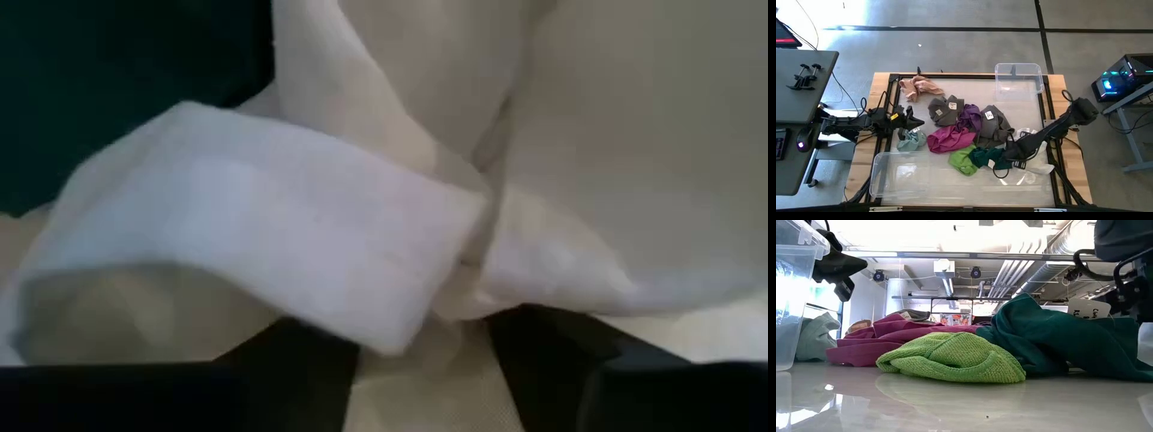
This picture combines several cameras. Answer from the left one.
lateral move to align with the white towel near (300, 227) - 2.8 cm to the left
